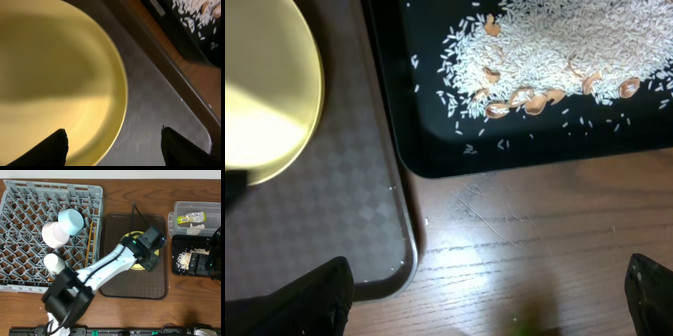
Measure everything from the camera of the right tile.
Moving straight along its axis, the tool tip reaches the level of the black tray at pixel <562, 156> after 0.162m.
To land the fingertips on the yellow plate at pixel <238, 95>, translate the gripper 0.214m left, 0.019m up and 0.196m forward.
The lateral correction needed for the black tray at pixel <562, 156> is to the right.
